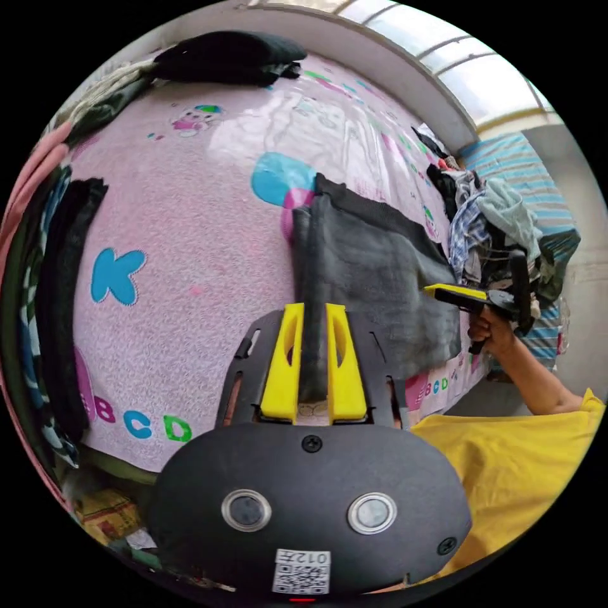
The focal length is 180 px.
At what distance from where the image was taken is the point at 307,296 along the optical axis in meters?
0.27

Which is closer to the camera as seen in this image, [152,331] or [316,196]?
[152,331]

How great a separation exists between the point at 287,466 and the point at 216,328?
24.1 cm

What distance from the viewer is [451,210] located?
660 millimetres

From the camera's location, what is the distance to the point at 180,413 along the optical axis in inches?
8.13

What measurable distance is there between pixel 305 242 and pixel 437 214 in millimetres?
781

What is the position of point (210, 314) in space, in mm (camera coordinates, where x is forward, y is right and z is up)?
(242, -142, -8)

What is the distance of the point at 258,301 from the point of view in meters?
0.27

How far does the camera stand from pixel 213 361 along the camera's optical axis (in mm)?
237

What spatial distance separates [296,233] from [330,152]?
1.030 ft

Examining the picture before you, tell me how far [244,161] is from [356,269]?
312 mm

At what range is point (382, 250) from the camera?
35.1cm

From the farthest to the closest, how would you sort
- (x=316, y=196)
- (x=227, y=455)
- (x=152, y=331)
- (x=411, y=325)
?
(x=411, y=325) → (x=316, y=196) → (x=152, y=331) → (x=227, y=455)

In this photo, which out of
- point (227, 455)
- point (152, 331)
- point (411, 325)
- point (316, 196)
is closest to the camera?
point (227, 455)

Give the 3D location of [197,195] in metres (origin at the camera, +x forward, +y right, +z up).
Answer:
(0.233, -0.186, 0.194)

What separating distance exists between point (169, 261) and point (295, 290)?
8.29 inches

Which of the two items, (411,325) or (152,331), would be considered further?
(411,325)

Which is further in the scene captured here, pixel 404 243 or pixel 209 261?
pixel 404 243

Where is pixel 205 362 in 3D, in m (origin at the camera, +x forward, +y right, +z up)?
(0.232, -0.149, -0.079)

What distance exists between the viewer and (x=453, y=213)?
0.66 meters

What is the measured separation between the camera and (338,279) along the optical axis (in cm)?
30.1

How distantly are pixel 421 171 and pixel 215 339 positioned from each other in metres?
1.11

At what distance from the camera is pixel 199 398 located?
22.1 cm
